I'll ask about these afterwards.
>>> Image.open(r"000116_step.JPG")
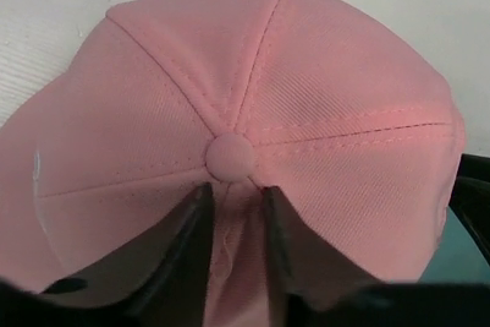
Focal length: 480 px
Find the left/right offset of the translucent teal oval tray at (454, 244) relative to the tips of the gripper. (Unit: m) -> 0.202 metres right
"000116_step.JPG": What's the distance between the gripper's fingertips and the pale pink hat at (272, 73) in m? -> about 0.040 metres
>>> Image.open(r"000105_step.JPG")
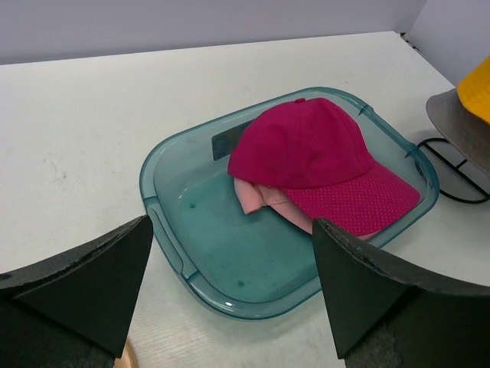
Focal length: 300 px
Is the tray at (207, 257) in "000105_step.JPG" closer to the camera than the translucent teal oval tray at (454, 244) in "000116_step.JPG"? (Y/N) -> Y
